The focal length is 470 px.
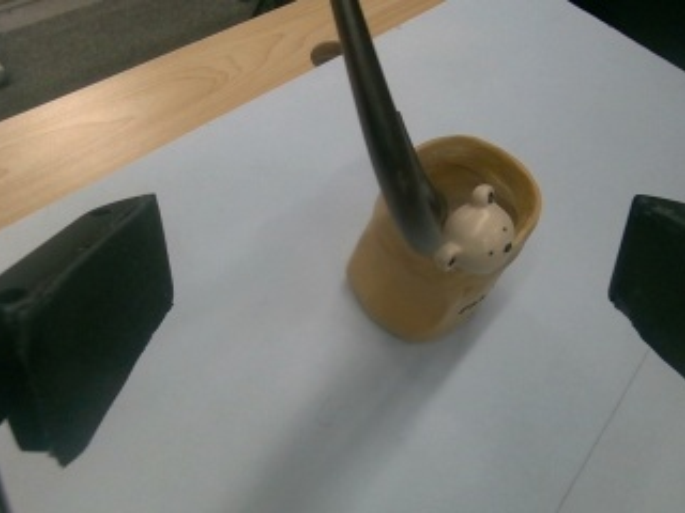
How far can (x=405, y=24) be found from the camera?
399 millimetres

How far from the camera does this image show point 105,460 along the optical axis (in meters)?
0.204

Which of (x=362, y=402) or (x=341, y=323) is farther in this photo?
(x=341, y=323)

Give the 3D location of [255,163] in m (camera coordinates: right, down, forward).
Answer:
(-0.055, -0.060, 0.300)

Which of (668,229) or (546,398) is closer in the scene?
(668,229)

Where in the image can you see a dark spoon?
(386, 129)

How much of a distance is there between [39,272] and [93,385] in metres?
0.018

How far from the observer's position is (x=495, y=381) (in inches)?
9.63

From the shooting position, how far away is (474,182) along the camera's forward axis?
0.766ft

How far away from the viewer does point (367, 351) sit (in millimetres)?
244

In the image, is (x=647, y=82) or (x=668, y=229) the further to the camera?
(x=647, y=82)

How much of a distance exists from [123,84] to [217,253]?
178 millimetres

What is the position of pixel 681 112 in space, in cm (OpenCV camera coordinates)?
(29.6, -12.6, 39.0)

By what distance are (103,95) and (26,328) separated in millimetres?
339

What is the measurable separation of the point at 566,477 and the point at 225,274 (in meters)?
0.203

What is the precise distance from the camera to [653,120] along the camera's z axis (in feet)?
1.243

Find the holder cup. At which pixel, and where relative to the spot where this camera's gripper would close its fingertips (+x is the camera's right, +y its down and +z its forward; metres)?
[448,251], offset (0.029, 0.003, 0.061)

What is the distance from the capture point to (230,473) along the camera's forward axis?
207 mm

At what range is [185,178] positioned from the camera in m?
0.287
